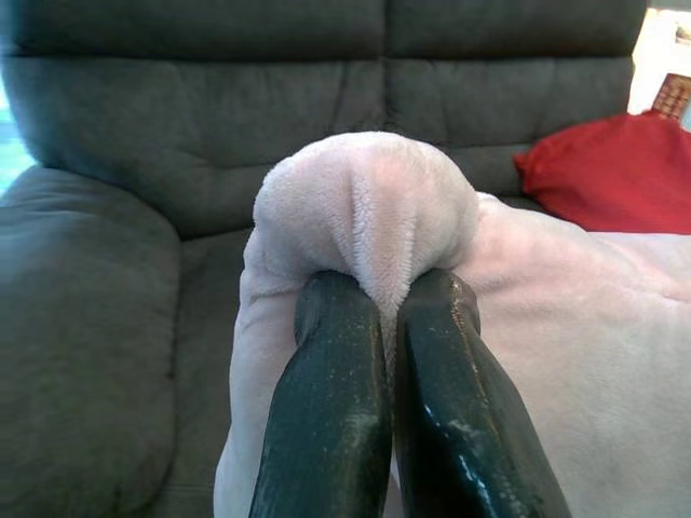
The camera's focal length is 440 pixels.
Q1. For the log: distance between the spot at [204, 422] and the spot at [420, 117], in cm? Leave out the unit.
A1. 72.9

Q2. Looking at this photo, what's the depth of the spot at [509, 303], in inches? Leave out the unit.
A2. 4.2

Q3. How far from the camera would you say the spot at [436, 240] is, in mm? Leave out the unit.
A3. 87

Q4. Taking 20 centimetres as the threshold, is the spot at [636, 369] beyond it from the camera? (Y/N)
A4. N

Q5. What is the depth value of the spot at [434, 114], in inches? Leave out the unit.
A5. 37.0

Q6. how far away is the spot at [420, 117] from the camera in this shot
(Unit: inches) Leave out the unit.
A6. 36.9

